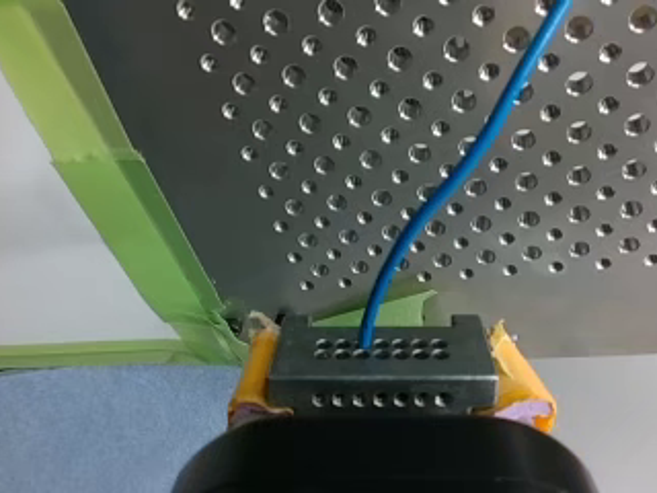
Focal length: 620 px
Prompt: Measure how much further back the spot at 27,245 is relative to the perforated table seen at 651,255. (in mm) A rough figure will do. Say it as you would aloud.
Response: Sixty-eight millimetres

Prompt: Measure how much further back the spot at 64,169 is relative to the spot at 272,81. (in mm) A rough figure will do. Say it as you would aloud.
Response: Fifty-two millimetres

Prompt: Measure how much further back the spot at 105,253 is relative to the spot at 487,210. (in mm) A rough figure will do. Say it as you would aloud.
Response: Sixty-five millimetres

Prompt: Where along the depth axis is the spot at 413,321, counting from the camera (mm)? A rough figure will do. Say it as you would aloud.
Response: Three hundred thirteen millimetres

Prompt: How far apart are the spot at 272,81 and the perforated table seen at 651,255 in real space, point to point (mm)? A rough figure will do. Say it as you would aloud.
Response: One hundred seventy-nine millimetres

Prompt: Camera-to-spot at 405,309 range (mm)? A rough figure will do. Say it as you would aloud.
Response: Three hundred ten millimetres

